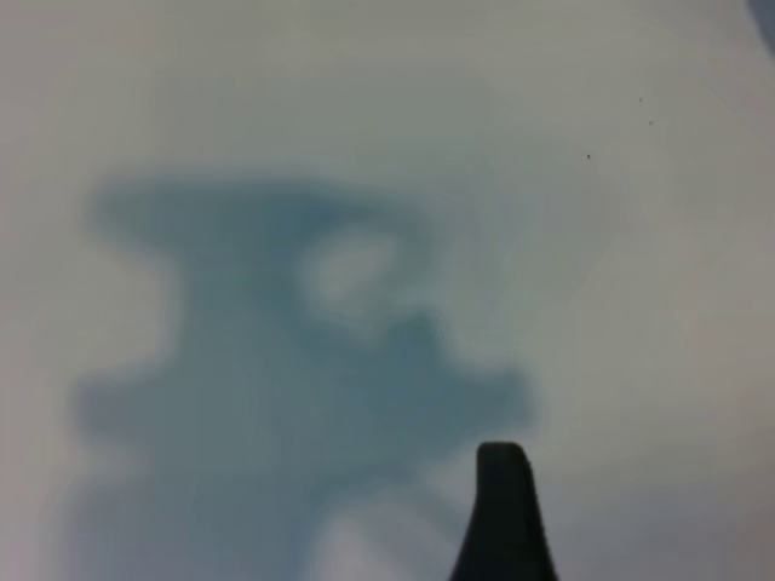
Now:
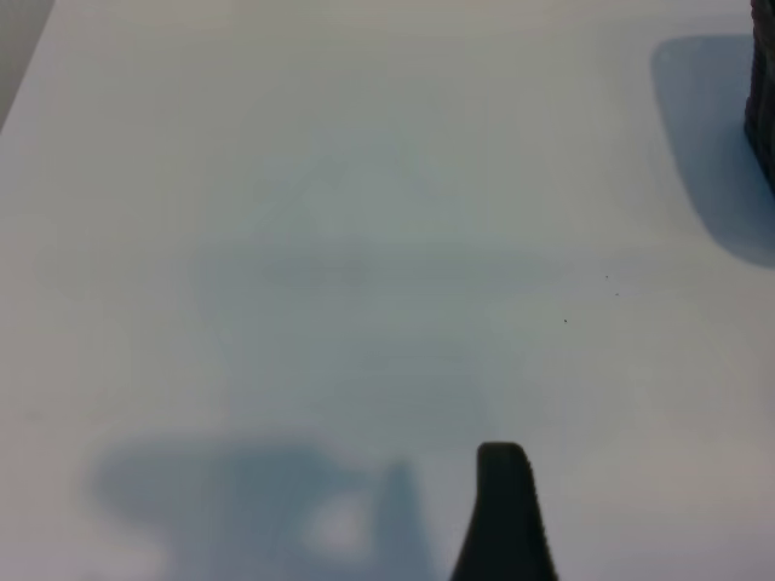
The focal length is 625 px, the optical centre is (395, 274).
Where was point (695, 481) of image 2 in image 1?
[728, 410]
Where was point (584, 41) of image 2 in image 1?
out of view
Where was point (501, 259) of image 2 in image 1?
[526, 139]
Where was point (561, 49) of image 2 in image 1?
out of view
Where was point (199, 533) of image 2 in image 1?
[180, 466]
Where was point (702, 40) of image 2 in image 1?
out of view
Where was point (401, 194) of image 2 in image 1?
[403, 47]
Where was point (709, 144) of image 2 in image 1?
out of view
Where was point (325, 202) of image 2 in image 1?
[307, 58]
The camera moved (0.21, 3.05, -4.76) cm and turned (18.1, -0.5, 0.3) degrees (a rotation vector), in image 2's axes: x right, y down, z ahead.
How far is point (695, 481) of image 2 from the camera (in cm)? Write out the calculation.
In image 1: (728, 410)
Lens distortion: small
Corrected for the turn = (728, 410) rotated by (-18.1, 0.5, -0.3) degrees = (781, 640)
Disparity in y = 640 - 481 = 159 px
Pixels from centre = 640 - 274 = 366 px
Depth = (focal length × move down - pixels from centre × move ahead) / disparity = (625 × 3.05 - 366 × (-4.76)) / 159 = (1906.25 - (-1742.16)) / 159 = 3648.41 / 159 = 22.9 cm
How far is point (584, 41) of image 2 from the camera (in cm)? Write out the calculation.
In image 1: out of view, so can't triangulate
Estimated depth ≈ 36.3 cm
